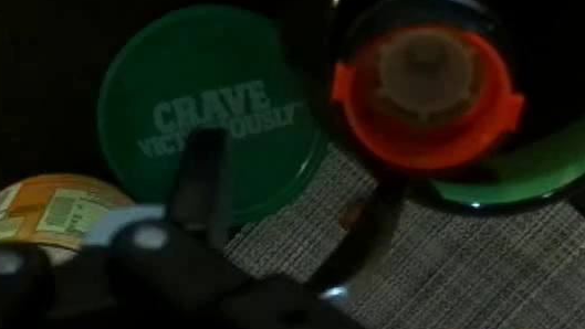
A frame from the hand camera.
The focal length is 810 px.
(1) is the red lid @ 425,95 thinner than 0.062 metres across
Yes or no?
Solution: yes
